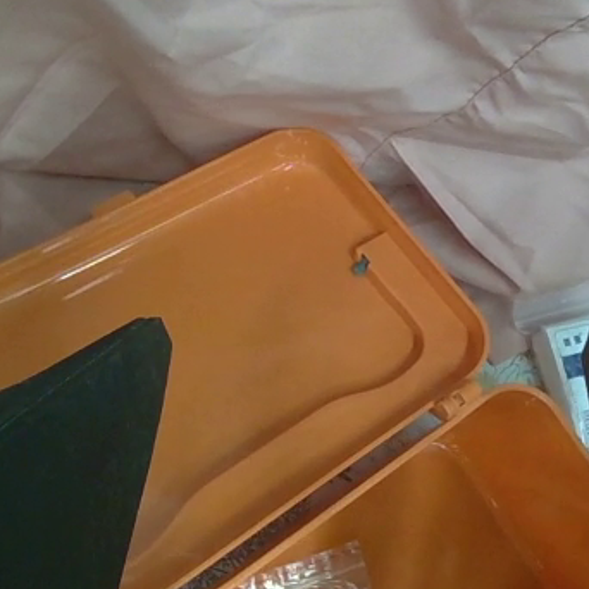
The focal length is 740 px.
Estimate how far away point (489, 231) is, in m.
0.385
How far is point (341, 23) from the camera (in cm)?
25.2
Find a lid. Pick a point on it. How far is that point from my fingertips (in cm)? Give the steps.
Where the fingertips would meet: pixel (378, 337), depth ≈ 14.9 cm
Lid: pixel (322, 322), depth ≈ 34.3 cm
Ahead = object depth − fingertip depth = 34.3 − 14.9 = 19.4 cm
Right of the fingertips ≈ -2.9 cm
Down from the fingertips ≈ 1.8 cm
Straight-line distance = √(ahead² + right² + down²) = √(19.4² + (-2.9)² + 1.8²) = 19.7 cm
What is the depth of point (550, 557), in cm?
38.6
